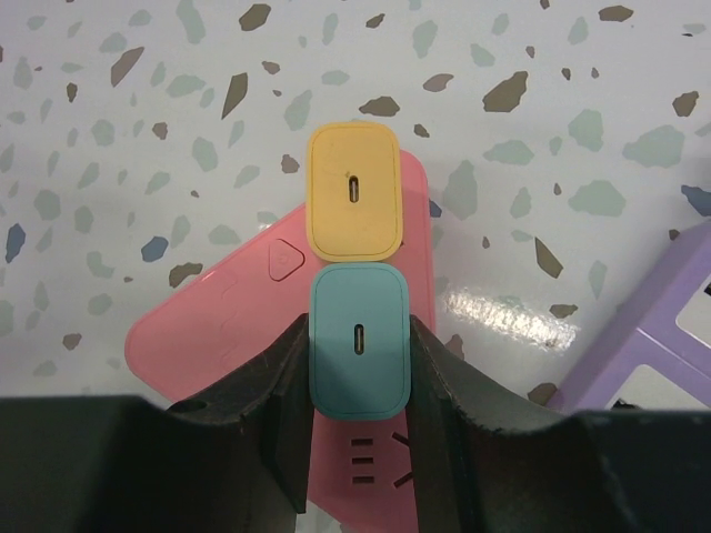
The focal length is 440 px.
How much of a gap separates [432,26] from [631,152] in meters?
0.110

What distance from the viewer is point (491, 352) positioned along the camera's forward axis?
0.182 m

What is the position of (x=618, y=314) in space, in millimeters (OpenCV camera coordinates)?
(102, 17, 174)

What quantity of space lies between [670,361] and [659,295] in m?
0.022

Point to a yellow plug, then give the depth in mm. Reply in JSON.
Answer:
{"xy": [354, 191], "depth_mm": 129}

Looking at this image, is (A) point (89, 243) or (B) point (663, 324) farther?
(A) point (89, 243)

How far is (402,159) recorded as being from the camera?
0.159 metres

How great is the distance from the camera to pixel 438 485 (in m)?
0.078

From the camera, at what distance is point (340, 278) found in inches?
4.81

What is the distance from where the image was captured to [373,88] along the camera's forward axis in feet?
0.696

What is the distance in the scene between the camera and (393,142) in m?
0.129

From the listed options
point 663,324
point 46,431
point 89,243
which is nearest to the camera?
point 46,431

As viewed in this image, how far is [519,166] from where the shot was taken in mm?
193

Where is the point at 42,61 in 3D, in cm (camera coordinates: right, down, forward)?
(-19.1, -12.6, 25.7)

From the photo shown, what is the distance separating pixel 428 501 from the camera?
0.092 meters

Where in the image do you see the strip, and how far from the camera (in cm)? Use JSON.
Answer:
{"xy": [218, 317], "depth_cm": 15.9}

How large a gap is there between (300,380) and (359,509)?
0.216 ft

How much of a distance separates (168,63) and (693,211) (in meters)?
0.266

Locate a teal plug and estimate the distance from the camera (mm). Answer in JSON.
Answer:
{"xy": [358, 343], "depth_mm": 121}

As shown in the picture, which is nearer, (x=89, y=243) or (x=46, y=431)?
(x=46, y=431)
